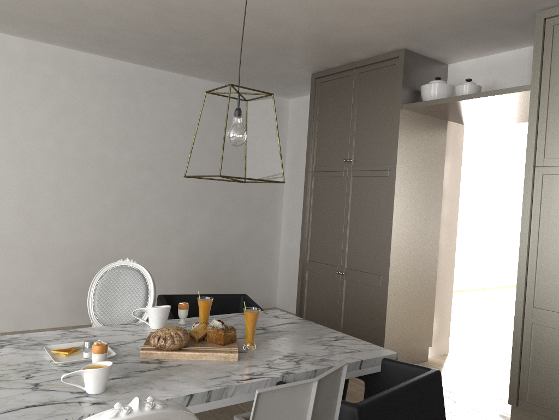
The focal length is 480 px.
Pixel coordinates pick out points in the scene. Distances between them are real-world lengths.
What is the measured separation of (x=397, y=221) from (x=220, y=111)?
2321mm

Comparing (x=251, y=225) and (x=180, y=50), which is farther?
(x=251, y=225)

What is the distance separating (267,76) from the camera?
4.59 meters

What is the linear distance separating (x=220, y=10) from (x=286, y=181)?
266 centimetres

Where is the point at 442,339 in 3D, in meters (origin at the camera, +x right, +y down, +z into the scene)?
(1.37, 1.09, 4.08)

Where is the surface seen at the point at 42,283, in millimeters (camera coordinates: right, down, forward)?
(-1989, 617, 4068)

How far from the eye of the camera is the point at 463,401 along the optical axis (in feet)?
10.2

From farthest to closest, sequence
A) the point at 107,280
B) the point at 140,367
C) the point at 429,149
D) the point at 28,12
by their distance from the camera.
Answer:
the point at 429,149 → the point at 28,12 → the point at 107,280 → the point at 140,367

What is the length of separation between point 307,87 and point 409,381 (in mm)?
3686

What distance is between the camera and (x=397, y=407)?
1601mm

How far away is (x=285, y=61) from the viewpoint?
4.06m

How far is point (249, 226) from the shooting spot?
207 inches

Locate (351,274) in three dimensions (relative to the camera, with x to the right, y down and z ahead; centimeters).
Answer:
(58, 52, 389)

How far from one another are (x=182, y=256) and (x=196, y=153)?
104 cm

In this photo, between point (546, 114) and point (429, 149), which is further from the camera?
point (429, 149)

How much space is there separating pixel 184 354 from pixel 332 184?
2.58 meters

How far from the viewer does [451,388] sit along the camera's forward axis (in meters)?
3.31

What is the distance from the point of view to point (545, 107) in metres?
2.73

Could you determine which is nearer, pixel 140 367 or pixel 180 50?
pixel 140 367

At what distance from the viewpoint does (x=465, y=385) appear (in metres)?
3.38

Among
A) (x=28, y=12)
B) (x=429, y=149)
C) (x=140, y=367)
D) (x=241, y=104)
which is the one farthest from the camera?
(x=241, y=104)

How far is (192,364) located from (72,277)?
9.41 ft

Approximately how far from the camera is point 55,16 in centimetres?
336
